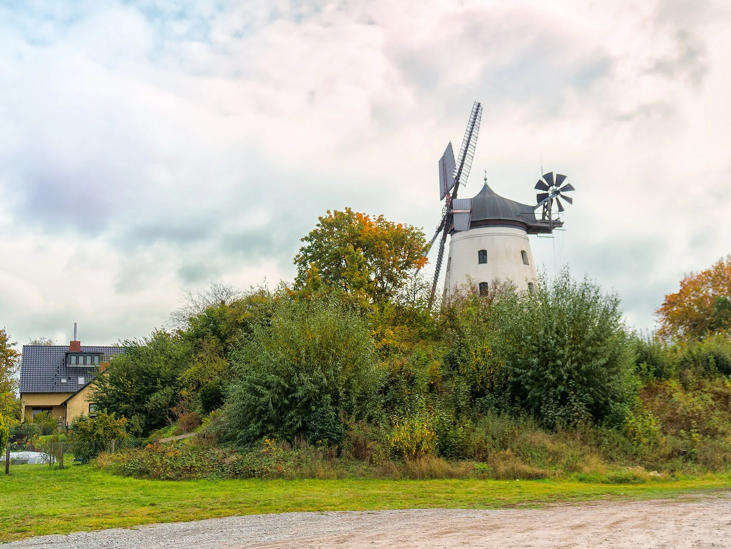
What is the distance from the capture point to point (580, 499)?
13.0 m

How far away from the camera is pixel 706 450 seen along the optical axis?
62.7 feet

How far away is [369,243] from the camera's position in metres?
36.3

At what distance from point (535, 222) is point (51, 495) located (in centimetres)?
3561

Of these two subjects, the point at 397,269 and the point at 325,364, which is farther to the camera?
the point at 397,269

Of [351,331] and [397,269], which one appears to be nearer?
[351,331]

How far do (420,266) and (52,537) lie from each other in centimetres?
2913

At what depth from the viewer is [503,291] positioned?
3581cm

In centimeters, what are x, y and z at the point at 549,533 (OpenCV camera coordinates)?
(254, 356, 872)

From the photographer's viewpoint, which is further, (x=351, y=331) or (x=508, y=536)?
(x=351, y=331)

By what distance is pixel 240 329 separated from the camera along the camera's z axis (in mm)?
35406

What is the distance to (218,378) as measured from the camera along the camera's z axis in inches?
1204

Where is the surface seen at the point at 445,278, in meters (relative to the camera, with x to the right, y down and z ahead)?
(5.54, 0.28, 43.78)

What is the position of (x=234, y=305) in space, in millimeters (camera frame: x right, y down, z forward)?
(-8210, 1938, 39750)

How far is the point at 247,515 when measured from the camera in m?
11.2

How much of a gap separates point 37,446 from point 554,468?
63.0ft

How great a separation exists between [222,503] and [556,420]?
42.6 ft

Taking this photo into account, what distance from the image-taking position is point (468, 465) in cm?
1789

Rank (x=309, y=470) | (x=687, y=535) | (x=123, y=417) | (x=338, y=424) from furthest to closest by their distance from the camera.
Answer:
(x=123, y=417)
(x=338, y=424)
(x=309, y=470)
(x=687, y=535)

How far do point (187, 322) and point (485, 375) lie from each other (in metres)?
29.7

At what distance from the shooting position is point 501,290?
3588 centimetres

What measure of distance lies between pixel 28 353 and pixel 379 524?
194ft

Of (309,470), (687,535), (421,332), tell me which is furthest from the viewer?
(421,332)
